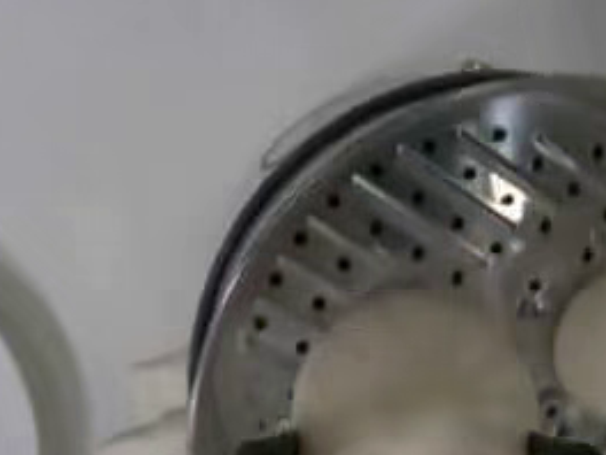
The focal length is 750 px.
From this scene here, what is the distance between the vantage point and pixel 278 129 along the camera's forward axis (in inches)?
19.42

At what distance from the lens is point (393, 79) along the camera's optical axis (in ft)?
1.63

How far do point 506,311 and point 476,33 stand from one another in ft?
0.69

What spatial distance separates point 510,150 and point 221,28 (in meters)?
0.21

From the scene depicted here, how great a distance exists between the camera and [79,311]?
0.50m

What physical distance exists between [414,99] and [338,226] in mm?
69

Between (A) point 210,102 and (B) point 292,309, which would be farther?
(A) point 210,102

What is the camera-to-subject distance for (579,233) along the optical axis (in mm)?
376

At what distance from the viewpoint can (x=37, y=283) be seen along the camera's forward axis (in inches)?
19.36

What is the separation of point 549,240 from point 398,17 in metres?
0.19

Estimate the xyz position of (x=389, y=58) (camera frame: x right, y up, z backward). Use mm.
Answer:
(57, 109, -494)

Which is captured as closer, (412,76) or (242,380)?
(242,380)

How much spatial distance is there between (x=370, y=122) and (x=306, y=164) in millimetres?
34

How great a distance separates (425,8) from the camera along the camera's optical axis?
491 millimetres

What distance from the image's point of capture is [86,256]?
49.3 cm

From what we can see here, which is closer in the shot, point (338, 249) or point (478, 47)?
point (338, 249)

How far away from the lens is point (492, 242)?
1.215 feet

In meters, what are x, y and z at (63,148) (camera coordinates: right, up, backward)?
(-0.145, 0.048, -0.479)

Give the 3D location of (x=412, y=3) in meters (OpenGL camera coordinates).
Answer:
(0.071, 0.144, -0.490)

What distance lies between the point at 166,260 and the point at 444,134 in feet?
0.72

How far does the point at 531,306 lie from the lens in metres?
0.38
